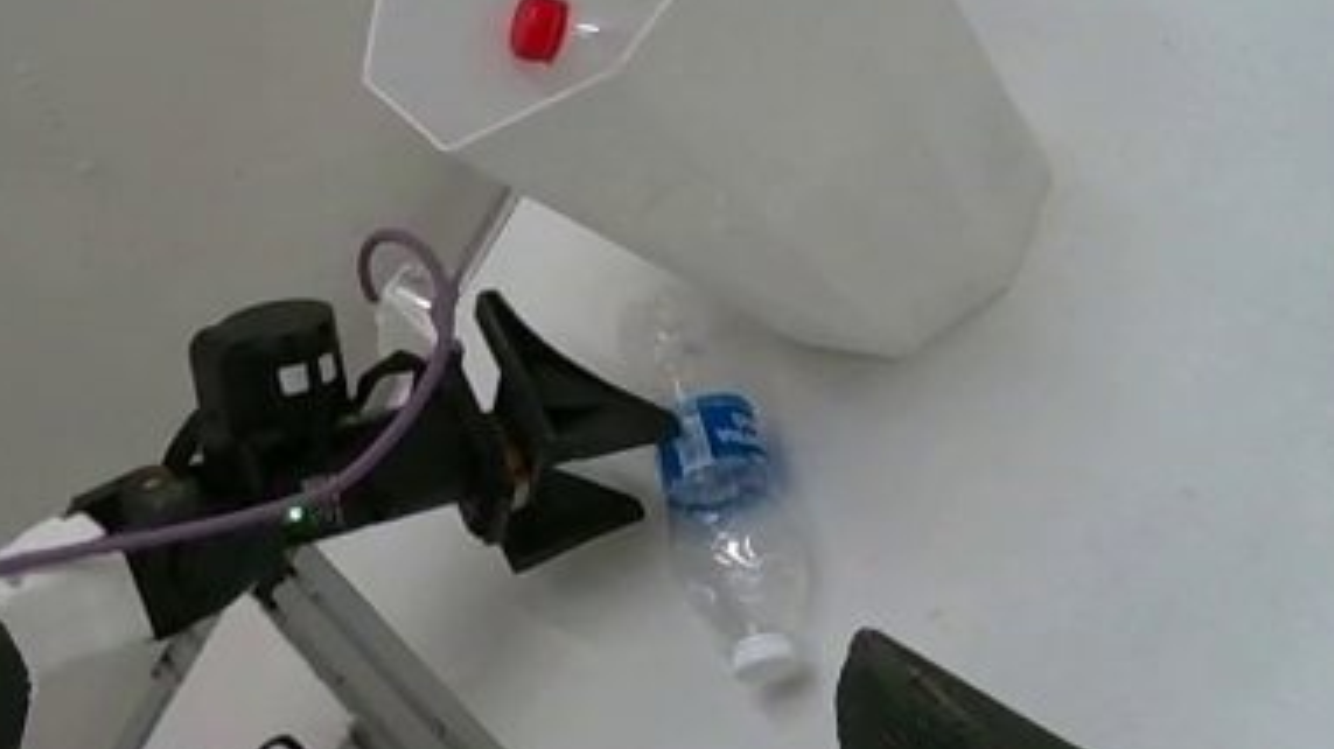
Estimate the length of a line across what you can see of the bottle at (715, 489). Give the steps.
Actual size: about 6.5 cm
Edges: (667, 499), (784, 476)
Size in the image = sqrt((784 - 667)^2 + (499 - 476)^2) = 119 px
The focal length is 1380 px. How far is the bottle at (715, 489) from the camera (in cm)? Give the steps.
Depth = focal length * actual size / size in the image = 1380 * 6.5 / 119 = 75.4 cm
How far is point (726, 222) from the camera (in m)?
0.576
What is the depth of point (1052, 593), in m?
0.610
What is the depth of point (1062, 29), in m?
0.704
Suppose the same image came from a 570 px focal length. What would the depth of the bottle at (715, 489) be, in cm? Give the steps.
Depth = focal length * actual size / size in the image = 570 * 6.5 / 119 = 31.1 cm
